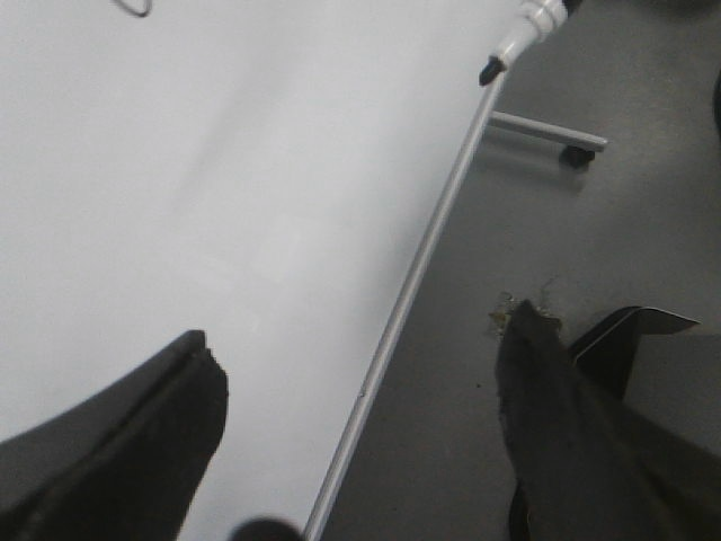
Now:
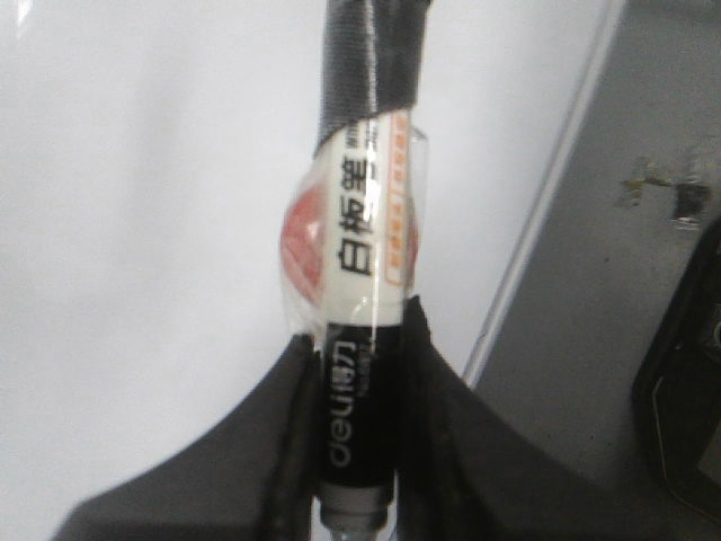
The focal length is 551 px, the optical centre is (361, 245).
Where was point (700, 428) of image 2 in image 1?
out of view
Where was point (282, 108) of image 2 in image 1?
[198, 147]
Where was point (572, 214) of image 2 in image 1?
[449, 343]
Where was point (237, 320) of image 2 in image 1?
[133, 336]
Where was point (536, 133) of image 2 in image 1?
[408, 212]
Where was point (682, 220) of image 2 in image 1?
hidden
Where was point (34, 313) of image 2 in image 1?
out of view
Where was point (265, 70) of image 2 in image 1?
[187, 114]
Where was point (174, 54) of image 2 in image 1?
[111, 85]
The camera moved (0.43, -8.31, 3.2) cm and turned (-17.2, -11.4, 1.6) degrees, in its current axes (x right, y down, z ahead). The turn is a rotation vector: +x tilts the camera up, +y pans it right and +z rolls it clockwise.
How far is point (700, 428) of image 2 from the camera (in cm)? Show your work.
Match in image 1: out of view, so can't triangulate
Depth ≈ 79.3 cm
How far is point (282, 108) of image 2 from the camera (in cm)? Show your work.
Match in image 1: (198, 147)
Lens distortion: small
Without the rotation = (198, 147) rotated by (17.2, 11.4, -1.6) degrees = (297, -28)
Parallax in y = -28 − 108 = -136 px
Pixels from centre = -28 − 245 = -273 px
Depth = (focal length × move down − pixels from centre × move ahead) / parallax = (551 × (-8.31) − (-273) × 3.2) / (-136) = (-4578.81 − (-873.6)) / (-136) = -3705.21 / (-136) = 27.2 cm
